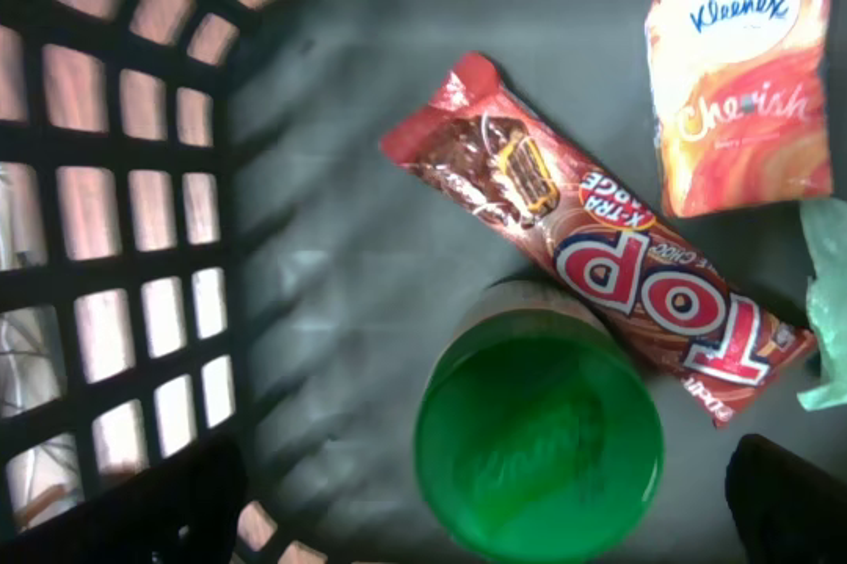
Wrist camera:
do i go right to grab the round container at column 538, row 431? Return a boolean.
True
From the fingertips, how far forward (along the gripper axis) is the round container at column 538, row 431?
About 2.7 cm, forward only.
